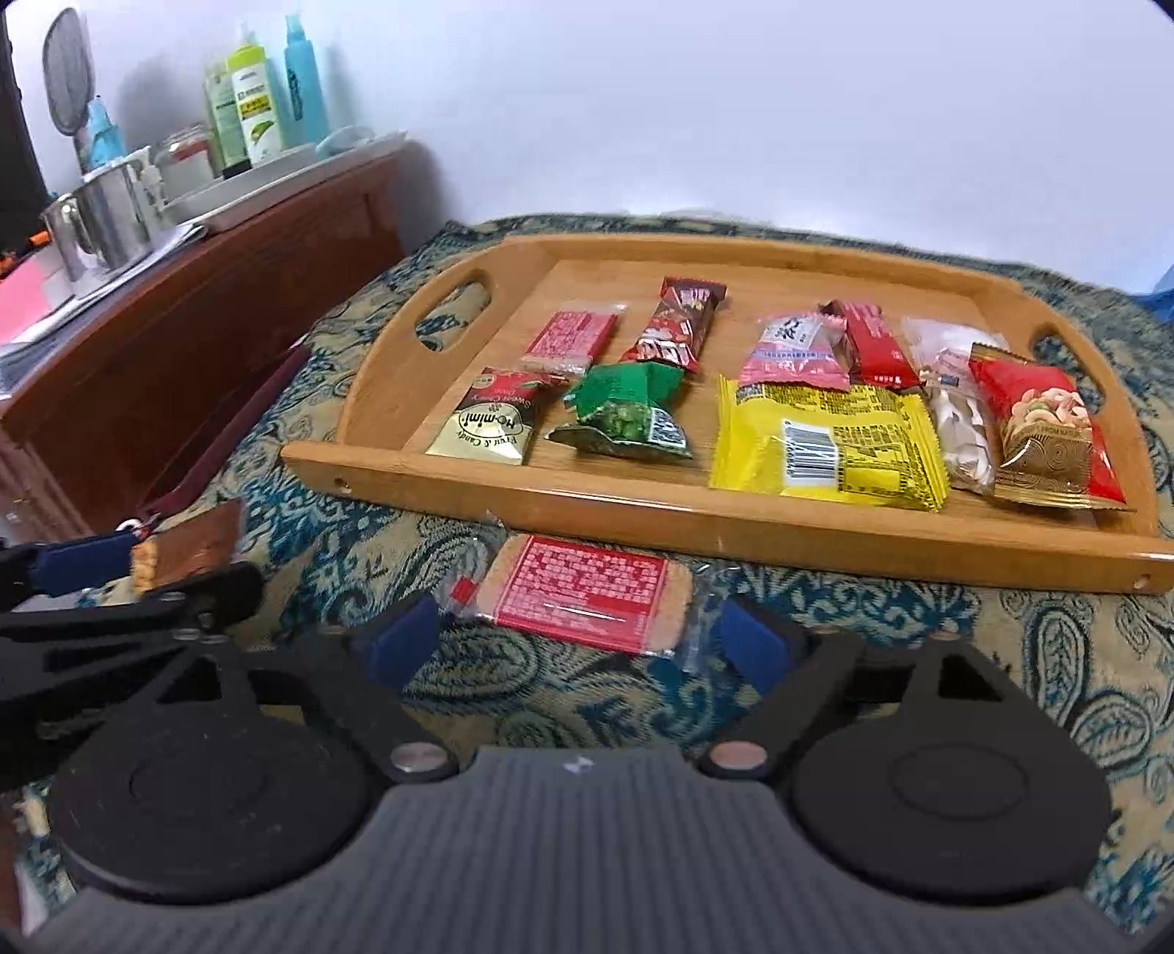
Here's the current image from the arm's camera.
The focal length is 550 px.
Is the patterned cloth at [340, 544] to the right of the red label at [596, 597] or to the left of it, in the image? left
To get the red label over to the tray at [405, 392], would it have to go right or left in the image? left
